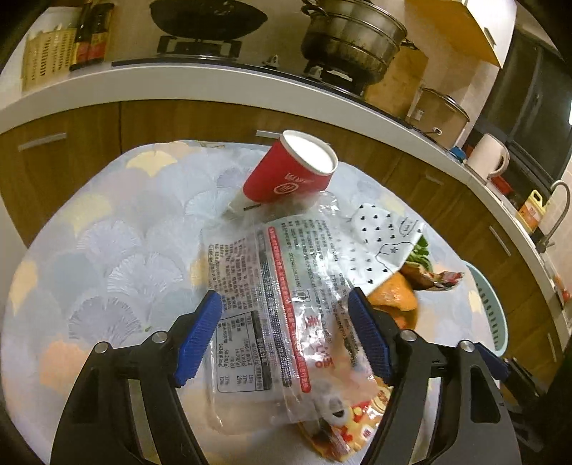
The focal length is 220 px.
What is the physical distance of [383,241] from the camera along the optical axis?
15.0 centimetres

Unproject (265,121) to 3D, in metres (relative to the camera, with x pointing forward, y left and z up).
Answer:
(0.316, 0.033, 0.185)

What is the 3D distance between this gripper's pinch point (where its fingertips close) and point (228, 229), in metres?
0.076

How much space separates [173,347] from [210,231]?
0.381ft

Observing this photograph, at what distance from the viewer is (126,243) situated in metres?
0.134

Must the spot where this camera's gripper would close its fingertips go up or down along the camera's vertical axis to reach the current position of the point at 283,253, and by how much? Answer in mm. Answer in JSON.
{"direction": "up", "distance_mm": 25}

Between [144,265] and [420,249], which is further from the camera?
[420,249]

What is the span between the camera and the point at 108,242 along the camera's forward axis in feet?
0.417

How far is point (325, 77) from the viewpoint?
1.728ft

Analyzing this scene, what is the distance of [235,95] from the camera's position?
0.263 metres

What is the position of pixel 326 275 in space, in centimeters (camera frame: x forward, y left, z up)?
(12.4, -2.4, -2.2)

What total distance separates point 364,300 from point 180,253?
12.8cm

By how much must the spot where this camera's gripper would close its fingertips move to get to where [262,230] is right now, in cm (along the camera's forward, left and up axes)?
(1.7, 1.6, 3.9)

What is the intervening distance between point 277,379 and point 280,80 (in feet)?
1.141

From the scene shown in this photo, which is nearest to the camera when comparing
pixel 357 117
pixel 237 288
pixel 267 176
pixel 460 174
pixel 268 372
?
pixel 268 372

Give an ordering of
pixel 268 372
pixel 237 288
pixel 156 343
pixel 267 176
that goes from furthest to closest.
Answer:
pixel 267 176 > pixel 237 288 > pixel 268 372 > pixel 156 343

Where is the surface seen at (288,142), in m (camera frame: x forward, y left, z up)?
(0.145, -0.002, 0.066)

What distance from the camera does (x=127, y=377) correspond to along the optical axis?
0.052 m

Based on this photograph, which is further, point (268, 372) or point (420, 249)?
point (420, 249)

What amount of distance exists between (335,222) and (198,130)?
268 millimetres

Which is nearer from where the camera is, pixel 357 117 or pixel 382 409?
pixel 382 409

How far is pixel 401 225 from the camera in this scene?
0.153 m

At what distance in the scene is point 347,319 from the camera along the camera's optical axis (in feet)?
0.366

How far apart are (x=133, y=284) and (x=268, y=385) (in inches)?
4.19

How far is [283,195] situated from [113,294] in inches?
5.60

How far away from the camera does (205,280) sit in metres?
0.143

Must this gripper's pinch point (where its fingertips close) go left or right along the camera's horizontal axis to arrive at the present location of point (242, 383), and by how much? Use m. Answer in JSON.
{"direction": "left", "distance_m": 0.023}
